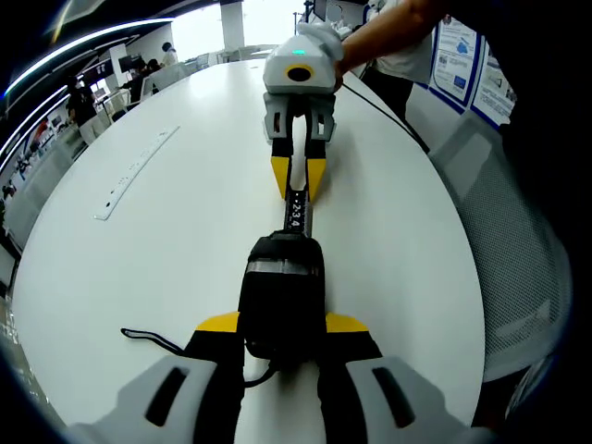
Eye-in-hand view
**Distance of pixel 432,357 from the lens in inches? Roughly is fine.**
approx. 5 in

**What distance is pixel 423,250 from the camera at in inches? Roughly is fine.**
approx. 8 in

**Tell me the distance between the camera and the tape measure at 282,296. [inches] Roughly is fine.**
approx. 3 in

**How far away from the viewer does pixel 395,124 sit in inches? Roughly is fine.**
approx. 16 in

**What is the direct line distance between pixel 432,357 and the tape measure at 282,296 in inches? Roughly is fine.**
approx. 7 in

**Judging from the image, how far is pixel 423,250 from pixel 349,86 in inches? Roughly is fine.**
approx. 28 in

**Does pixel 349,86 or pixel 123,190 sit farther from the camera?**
pixel 349,86

